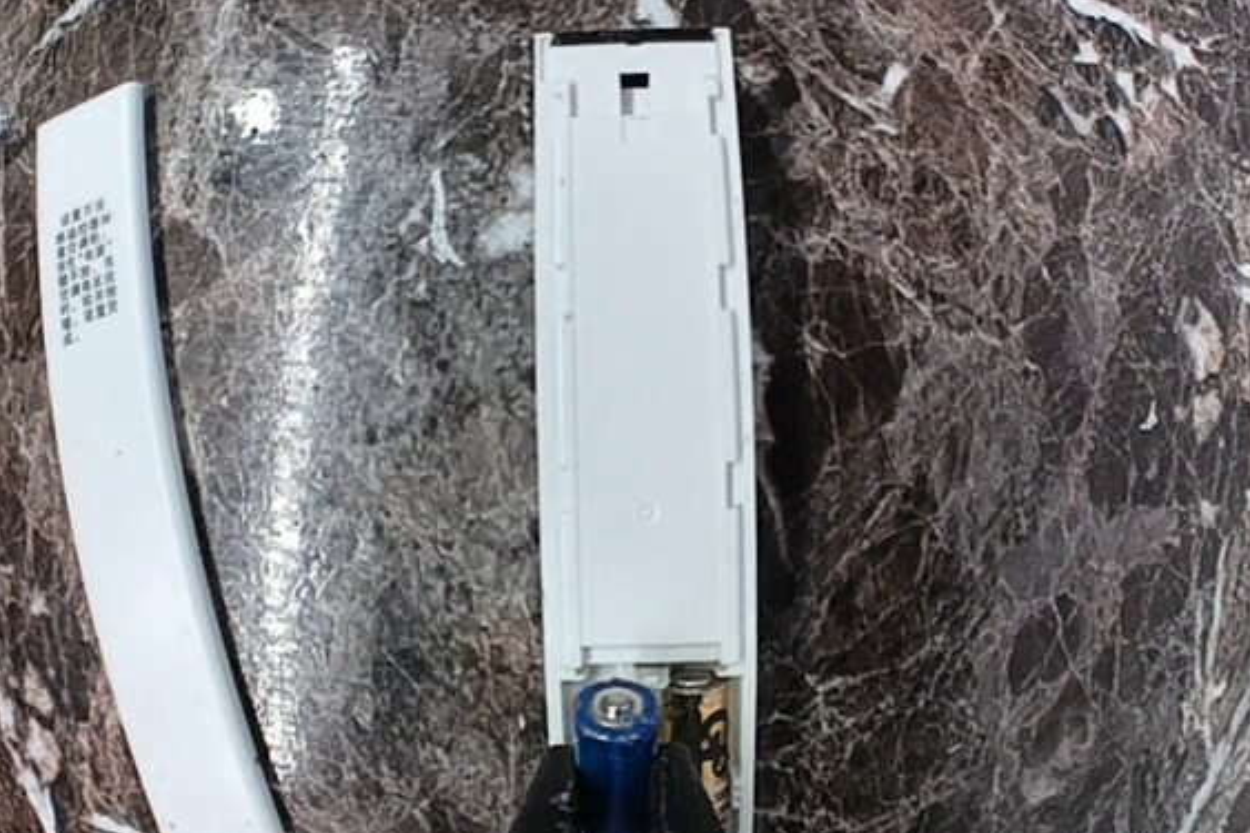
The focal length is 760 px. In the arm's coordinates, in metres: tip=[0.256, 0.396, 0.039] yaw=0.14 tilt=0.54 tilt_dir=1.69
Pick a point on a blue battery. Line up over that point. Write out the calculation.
Blue battery: pixel (613, 789)
Spot straight below the gripper: (614, 773)
Error right in the image ≈ 0.000 m
Error up in the image ≈ 0.003 m
Image right, in the arm's axes = (cos(yaw), sin(yaw)) = (cos(0.14), sin(0.14)) = (0.990, 0.140)
Image up, in the arm's axes = (-sin(yaw), cos(yaw)) = (-0.140, 0.990)
Move = error right × image right + error up × image up = 0.000 × (0.990, 0.140) + 0.003 × (-0.140, 0.990) = (0.000, 0.003) m
Goal = tip + move = (0.256, 0.396) + (0.000, 0.003) = (0.256, 0.399) m
Distance to move = √(0.000² + 0.003²) = 0.003 m
Lined up to begin with (within 0.02 m)? 0.003 < 0.02, so yes
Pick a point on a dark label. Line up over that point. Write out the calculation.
Dark label: pixel (87, 269)
Spot straight below the gripper: (614, 773)
Error right in the image ≈ -0.100 m
Error up in the image ≈ 0.078 m
Image right, in the arm's axes = (cos(yaw), sin(yaw)) = (cos(0.14), sin(0.14)) = (0.990, 0.140)
Image up, in the arm's axes = (-sin(yaw), cos(yaw)) = (-0.140, 0.990)
Move = error right × image right + error up × image up = -0.100 × (0.990, 0.140) + 0.078 × (-0.140, 0.990) = (-0.110, 0.063) m
Goal = tip + move = (0.256, 0.396) + (-0.110, 0.063) = (0.146, 0.459) m
Distance to move = √((-0.110)² + 0.063²) = 0.127 m
Lined up to begin with (within 0.02 m)? 0.127 ≥ 0.02, so no
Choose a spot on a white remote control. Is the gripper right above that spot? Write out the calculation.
White remote control: pixel (644, 365)
Spot straight below the gripper: (614, 773)
Error right in the image ≈ 0.005 m
Error up in the image ≈ 0.056 m
Image right, in the arm's axes = (cos(yaw), sin(yaw)) = (cos(0.14), sin(0.14)) = (0.990, 0.140)
Image up, in the arm's axes = (-sin(yaw), cos(yaw)) = (-0.140, 0.990)
Move = error right × image right + error up × image up = 0.005 × (0.990, 0.140) + 0.056 × (-0.140, 0.990) = (-0.003, 0.056) m
Goal = tip + move = (0.256, 0.396) + (-0.003, 0.056) = (0.253, 0.452) m
Distance to move = √((-0.003)² + 0.056²) = 0.056 m
Lined up (within 0.02 m)? 0.056 ≥ 0.02, so no
